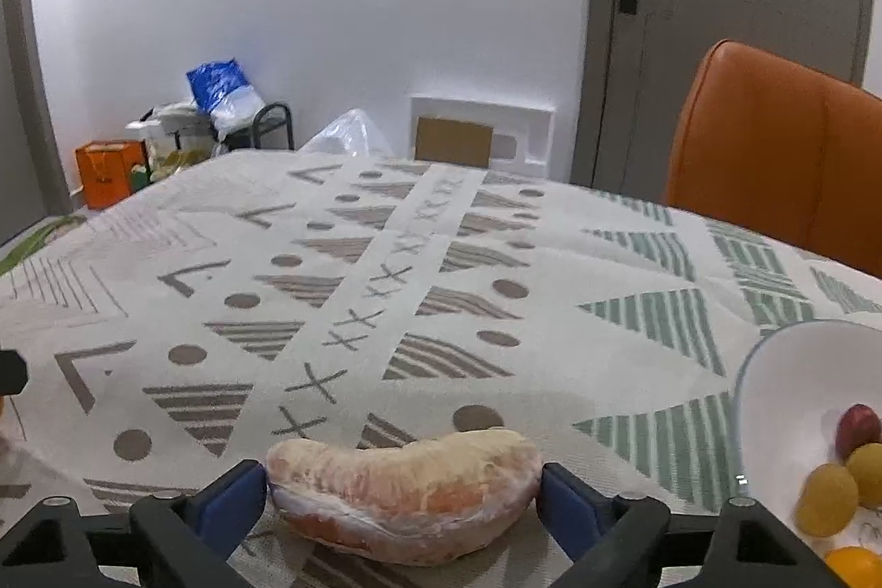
How much distance separates the camera from the white bowl (centimeters)?
Answer:
roughly 16.6 centimeters
How much does the peeled pomelo segment measure along its longest side (centimeters)?
Answer:
roughly 6.9 centimeters
How far into the scene is the orange chair, counting from the camera (centimeters)?
Answer:
roughly 46.1 centimeters
